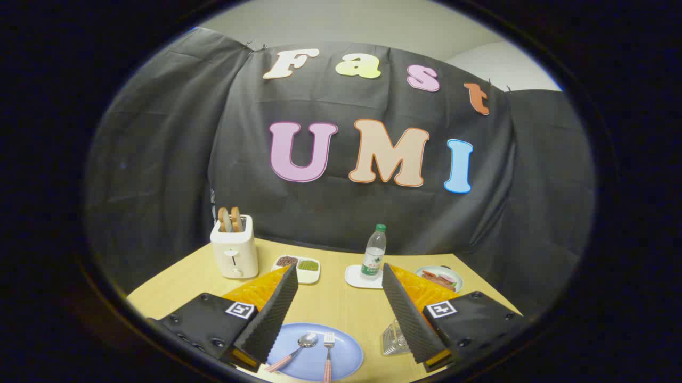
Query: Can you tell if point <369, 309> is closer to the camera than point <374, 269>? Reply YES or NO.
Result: YES.
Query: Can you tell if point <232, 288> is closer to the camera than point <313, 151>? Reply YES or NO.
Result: YES.
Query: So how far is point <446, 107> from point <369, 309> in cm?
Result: 98.7 centimeters.
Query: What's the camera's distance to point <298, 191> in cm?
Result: 73.5 centimeters.
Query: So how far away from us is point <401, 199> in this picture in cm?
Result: 73.3 centimeters.
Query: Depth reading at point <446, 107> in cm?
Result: 62.7 centimeters.
